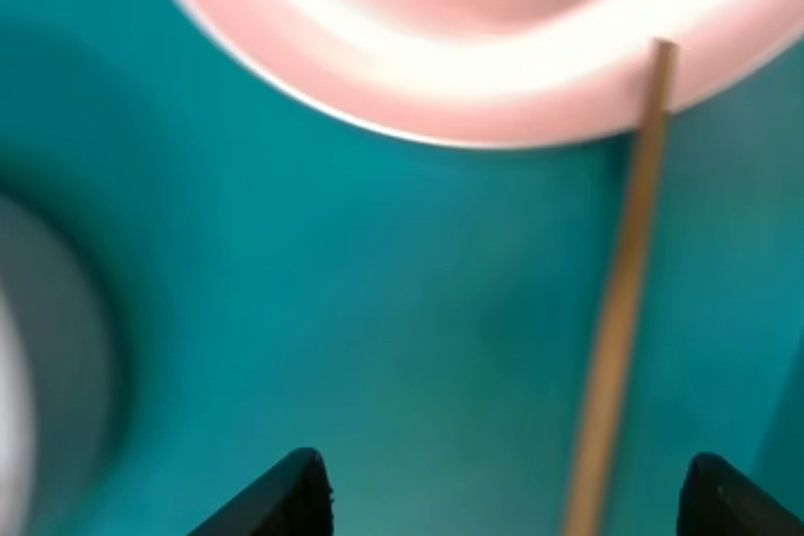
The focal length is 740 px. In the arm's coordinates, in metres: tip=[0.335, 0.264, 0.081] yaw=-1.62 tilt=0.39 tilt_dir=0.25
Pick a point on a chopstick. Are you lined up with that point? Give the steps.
Chopstick: at (607, 380)
Spot straight below the gripper: (546, 347)
Gap right in the picture ≈ 0.014 m
Gap up in the picture ≈ -0.007 m
Picture right, in the arm's axes = (cos(yaw), sin(yaw)) = (cos(-1.62), sin(-1.62)) = (-0.049, -0.999)
Picture up, in the arm's axes = (-sin(yaw), cos(yaw)) = (0.999, -0.049)
Move = gap right × picture right + gap up × picture up = 0.014 × (-0.049, -0.999) + (-0.007) × (0.999, -0.049) = (-0.008, -0.014) m
Target = tip + move = (0.335, 0.264) + (-0.008, -0.014) = (0.327, 0.250) m
Length of the move = √((-0.008)² + (-0.014)²) = 0.016 m
Lined up (within 0.02 m)? 0.016 < 0.02, so yes
